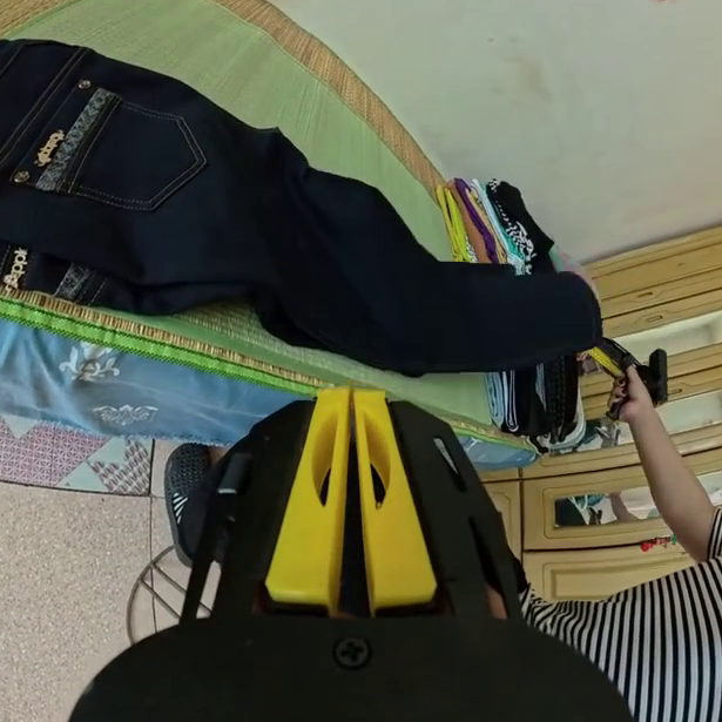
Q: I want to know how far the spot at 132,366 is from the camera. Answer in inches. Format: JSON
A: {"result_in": 9.7}
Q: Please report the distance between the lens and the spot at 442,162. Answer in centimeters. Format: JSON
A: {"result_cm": 113.2}
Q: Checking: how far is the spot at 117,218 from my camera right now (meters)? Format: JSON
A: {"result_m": 0.211}
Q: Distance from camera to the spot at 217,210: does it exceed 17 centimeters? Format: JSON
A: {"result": true}
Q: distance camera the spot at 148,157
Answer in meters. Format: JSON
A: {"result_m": 0.242}
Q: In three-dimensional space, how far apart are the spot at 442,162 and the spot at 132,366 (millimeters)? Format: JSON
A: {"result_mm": 1275}
